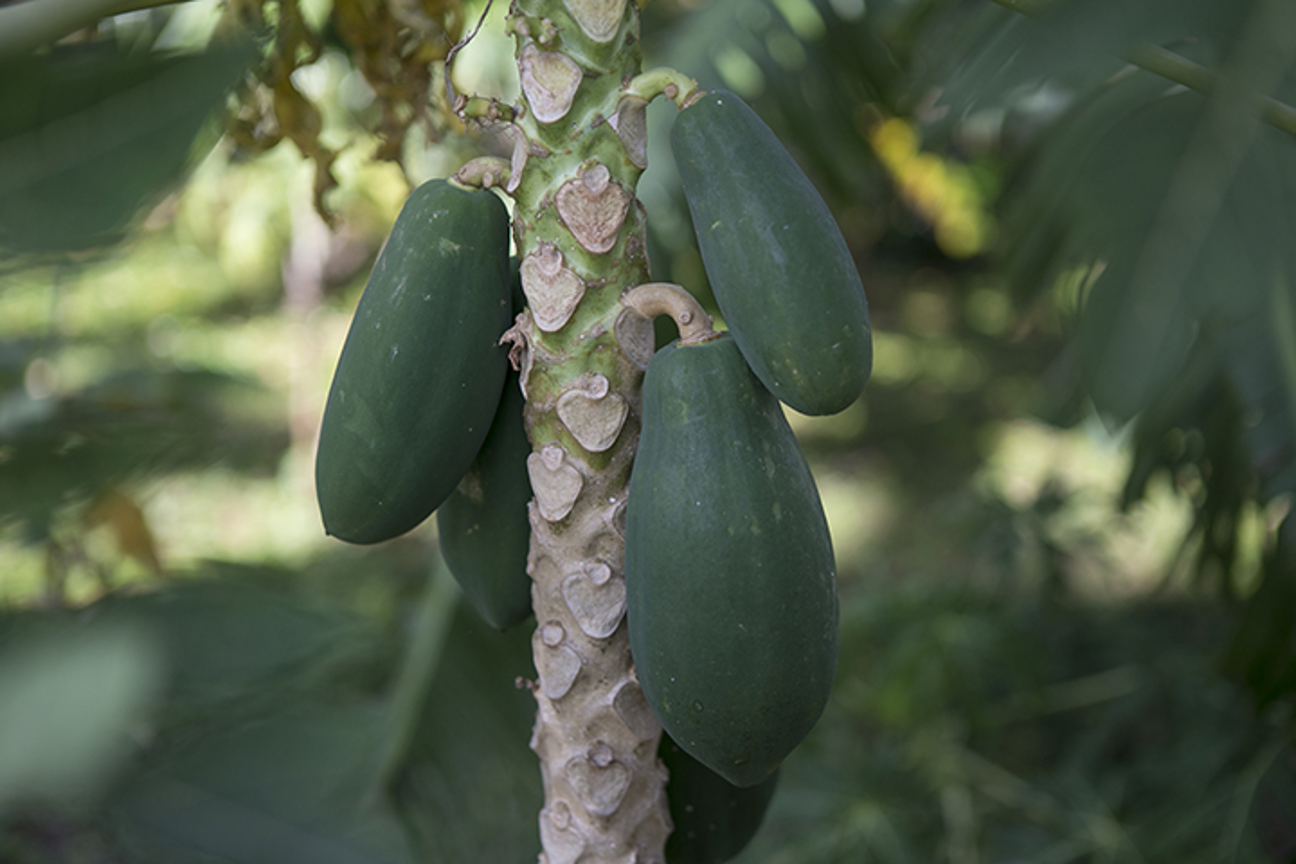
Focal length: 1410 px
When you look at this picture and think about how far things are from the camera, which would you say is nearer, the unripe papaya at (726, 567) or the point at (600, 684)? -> the unripe papaya at (726, 567)
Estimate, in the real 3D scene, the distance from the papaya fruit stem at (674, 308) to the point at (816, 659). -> 20.8 cm
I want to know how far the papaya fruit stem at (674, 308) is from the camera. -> 79.0 cm
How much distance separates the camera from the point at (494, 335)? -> 81.2 cm
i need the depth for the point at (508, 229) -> 82.7 cm
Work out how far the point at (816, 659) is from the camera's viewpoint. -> 74.8 cm
